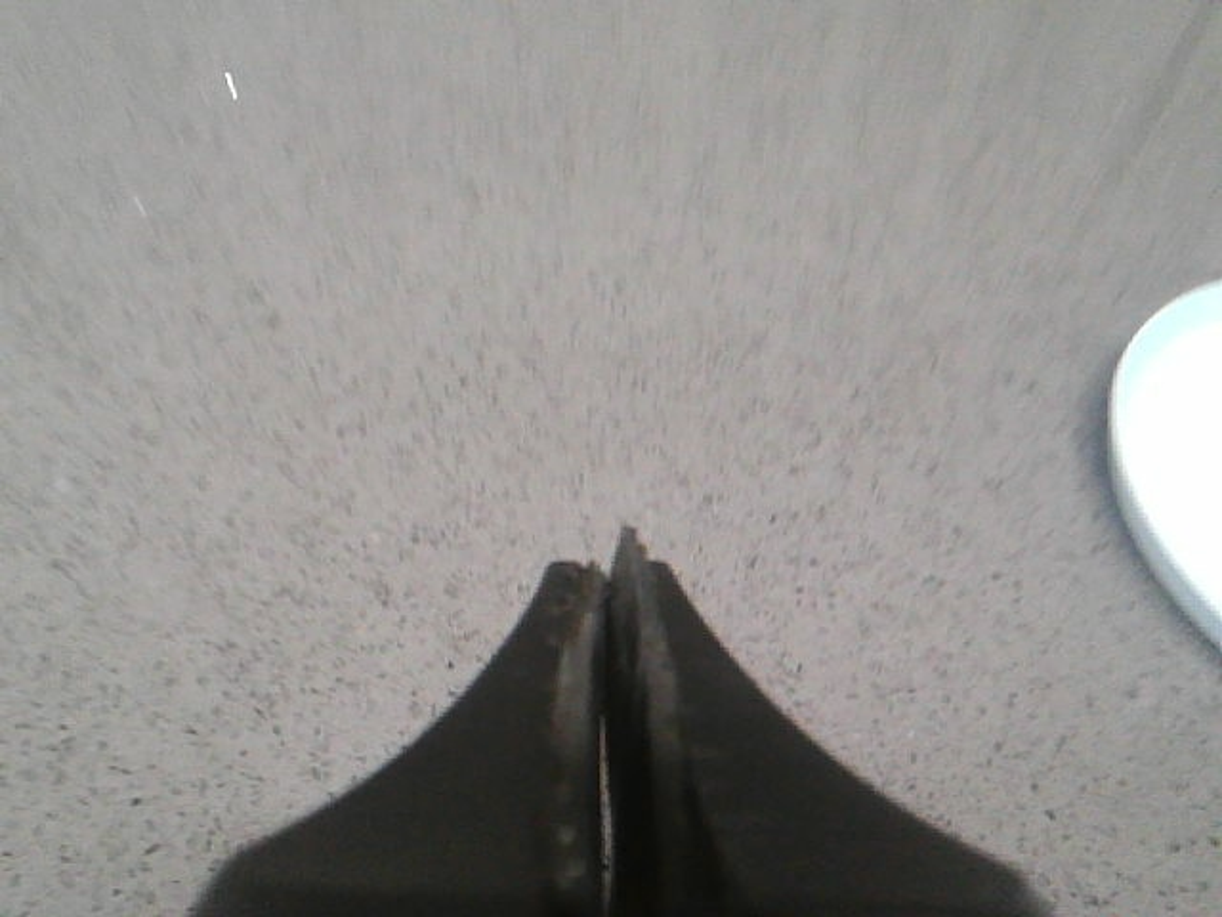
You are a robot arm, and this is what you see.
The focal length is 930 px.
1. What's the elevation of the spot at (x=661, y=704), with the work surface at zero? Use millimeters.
Approx. 165 mm.
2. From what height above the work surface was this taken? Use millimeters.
Approx. 246 mm.
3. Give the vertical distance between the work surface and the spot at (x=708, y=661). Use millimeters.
Approx. 160 mm.
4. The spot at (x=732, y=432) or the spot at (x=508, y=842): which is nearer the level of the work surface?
The spot at (x=732, y=432).
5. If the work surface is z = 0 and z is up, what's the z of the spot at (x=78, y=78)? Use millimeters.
Approx. 0 mm.
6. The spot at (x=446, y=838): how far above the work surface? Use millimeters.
Approx. 181 mm.
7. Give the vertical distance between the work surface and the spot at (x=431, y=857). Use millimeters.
Approx. 183 mm.
